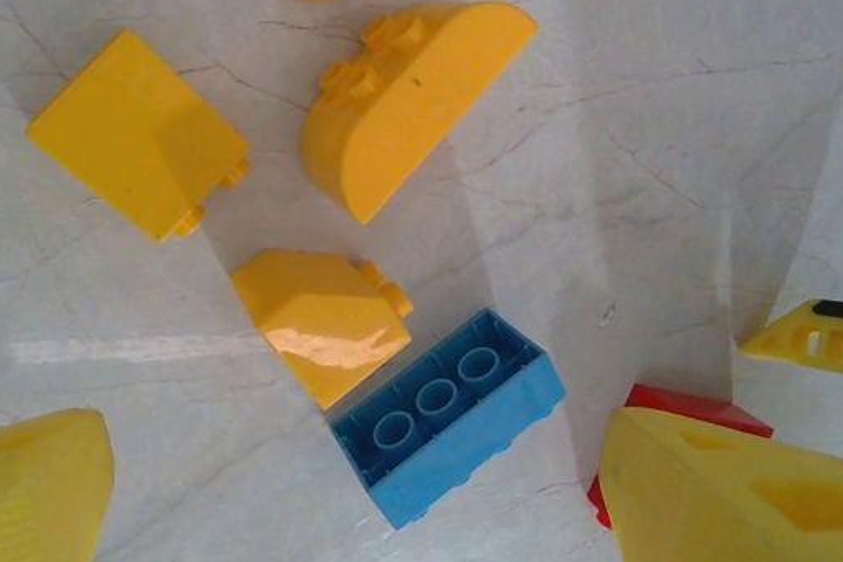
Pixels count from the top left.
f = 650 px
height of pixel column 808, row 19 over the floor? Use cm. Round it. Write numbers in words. Zero centimetres
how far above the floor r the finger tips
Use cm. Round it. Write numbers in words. Nine centimetres
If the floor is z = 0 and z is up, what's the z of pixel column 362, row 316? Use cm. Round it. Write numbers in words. Three centimetres
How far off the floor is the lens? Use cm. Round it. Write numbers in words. Sixteen centimetres
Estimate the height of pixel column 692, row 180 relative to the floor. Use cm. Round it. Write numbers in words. Zero centimetres
